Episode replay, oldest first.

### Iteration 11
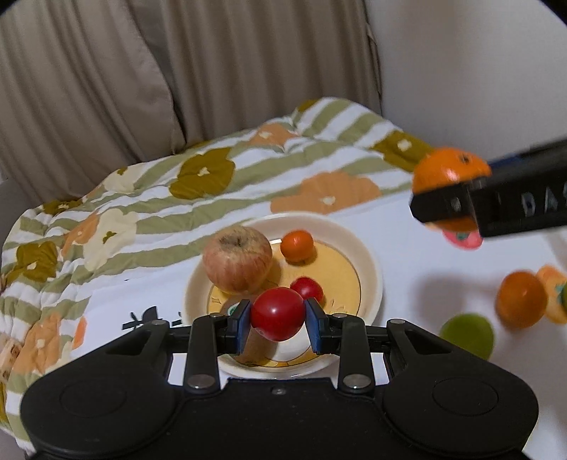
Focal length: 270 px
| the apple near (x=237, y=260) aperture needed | 6.6 centimetres |

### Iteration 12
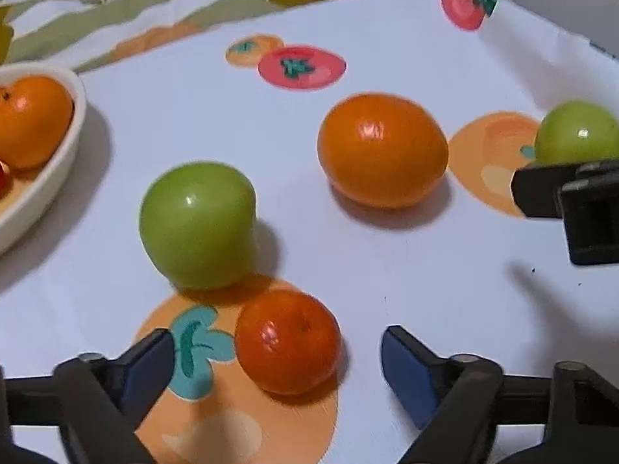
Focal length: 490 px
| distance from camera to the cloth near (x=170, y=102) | 30.6 centimetres |
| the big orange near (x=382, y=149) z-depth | 20.0 centimetres |
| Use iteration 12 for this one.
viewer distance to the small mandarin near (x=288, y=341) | 16.0 centimetres |
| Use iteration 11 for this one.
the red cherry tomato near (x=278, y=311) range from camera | 13.2 centimetres |
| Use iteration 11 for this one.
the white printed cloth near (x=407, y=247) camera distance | 28.2 centimetres |
